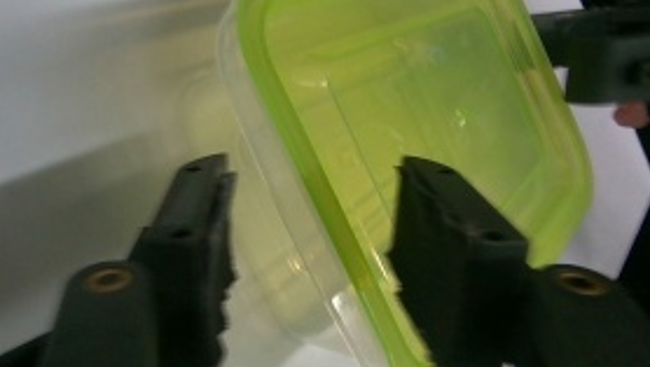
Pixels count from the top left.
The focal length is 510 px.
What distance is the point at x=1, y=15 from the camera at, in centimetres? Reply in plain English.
Measured from the camera, the point at x=1, y=15 is 11.8 centimetres away.
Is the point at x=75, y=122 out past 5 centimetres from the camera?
Yep
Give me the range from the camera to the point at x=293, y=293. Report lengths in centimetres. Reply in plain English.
The point at x=293, y=293 is at a depth of 16.0 centimetres.
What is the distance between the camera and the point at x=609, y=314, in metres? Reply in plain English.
The z-distance from the camera to the point at x=609, y=314 is 0.069 metres.
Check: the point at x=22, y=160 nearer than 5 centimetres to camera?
Nope
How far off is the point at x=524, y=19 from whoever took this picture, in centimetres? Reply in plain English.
In camera coordinates, the point at x=524, y=19 has a depth of 20.5 centimetres.
